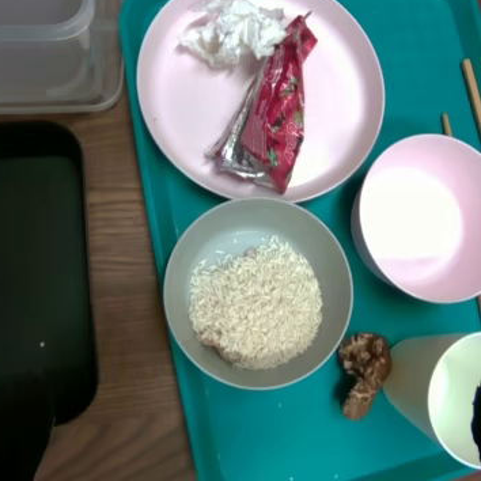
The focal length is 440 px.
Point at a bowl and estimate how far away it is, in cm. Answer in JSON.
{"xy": [241, 223], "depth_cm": 31.2}
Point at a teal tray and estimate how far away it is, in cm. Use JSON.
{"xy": [268, 435], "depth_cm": 31.0}
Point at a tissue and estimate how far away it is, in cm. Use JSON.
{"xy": [241, 30], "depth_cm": 31.9}
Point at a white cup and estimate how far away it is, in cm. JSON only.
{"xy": [421, 397], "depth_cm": 25.5}
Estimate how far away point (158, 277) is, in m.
0.316
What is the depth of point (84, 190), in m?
0.307
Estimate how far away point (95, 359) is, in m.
0.293
